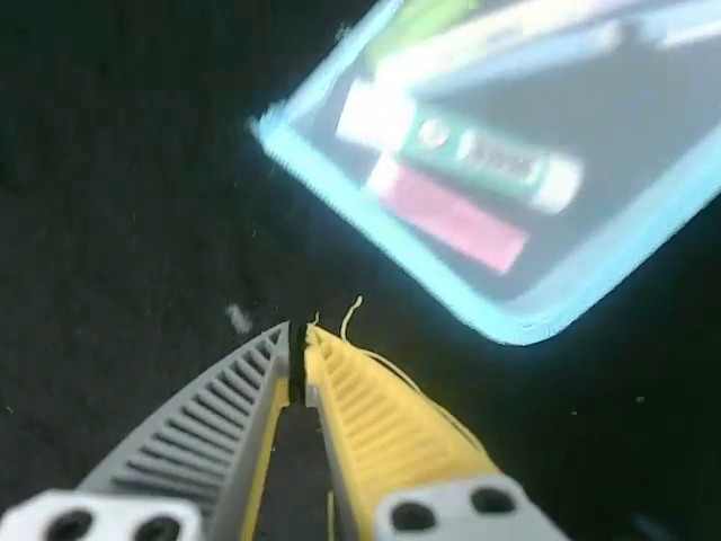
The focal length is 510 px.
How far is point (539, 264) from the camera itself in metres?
0.189

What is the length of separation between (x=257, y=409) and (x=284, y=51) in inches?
4.90

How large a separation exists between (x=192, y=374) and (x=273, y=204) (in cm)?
7.6

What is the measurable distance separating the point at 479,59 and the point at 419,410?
12.5 cm

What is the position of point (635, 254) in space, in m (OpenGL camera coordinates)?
(0.102, 0.003, -0.183)

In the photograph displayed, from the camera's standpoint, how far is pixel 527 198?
0.600 feet

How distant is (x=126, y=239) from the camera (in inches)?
7.49

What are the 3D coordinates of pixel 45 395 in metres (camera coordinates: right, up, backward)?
(-0.122, -0.053, -0.207)

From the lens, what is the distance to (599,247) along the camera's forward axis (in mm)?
185

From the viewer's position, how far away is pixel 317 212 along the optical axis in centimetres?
18.6

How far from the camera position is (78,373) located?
205mm

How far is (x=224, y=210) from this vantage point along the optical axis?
18.7cm

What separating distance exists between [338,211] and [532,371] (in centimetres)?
9.9

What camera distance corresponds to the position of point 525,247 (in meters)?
0.187

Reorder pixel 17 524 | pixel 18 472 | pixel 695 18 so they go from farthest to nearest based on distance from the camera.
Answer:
pixel 18 472 > pixel 695 18 > pixel 17 524

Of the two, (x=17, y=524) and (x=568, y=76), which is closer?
(x=17, y=524)

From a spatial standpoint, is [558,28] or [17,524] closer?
[17,524]
